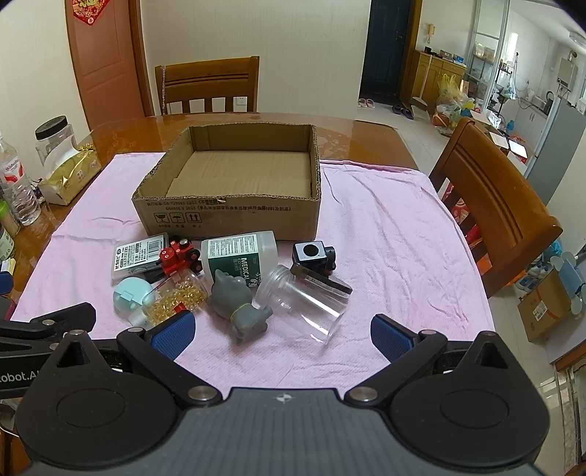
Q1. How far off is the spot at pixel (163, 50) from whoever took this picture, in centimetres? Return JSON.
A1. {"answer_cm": 161.6}

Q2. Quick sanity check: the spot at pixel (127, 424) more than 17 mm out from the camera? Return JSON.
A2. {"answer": true}

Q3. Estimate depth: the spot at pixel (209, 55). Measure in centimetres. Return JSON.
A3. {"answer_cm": 169.0}

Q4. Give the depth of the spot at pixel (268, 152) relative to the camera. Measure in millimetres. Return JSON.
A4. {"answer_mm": 523}

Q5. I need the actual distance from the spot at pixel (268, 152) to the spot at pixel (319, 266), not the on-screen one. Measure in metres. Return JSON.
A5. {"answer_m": 0.307}

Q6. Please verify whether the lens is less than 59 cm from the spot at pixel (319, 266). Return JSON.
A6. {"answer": true}

